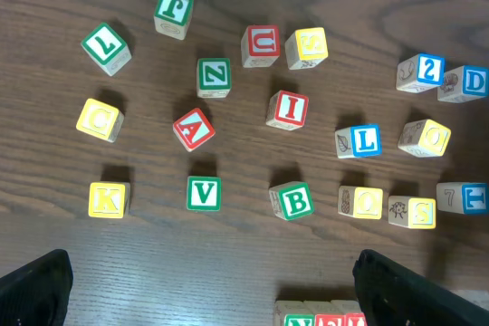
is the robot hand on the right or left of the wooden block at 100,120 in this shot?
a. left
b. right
b.
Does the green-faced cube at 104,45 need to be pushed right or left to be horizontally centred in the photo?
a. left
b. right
b.
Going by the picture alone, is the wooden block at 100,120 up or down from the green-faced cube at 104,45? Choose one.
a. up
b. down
b.
